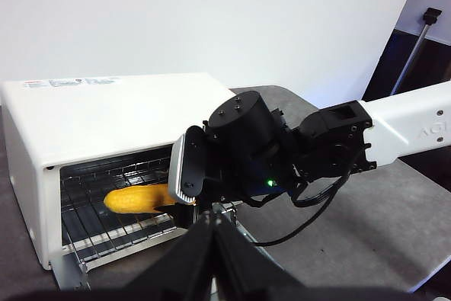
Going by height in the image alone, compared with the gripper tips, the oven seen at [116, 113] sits higher.
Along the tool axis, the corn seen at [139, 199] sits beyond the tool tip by 267 mm.
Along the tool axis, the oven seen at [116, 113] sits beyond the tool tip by 356 mm.
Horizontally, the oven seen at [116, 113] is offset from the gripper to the left.
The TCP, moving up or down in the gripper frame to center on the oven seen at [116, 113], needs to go 46 mm down.
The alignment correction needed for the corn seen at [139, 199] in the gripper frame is 90 mm left and 129 mm down.
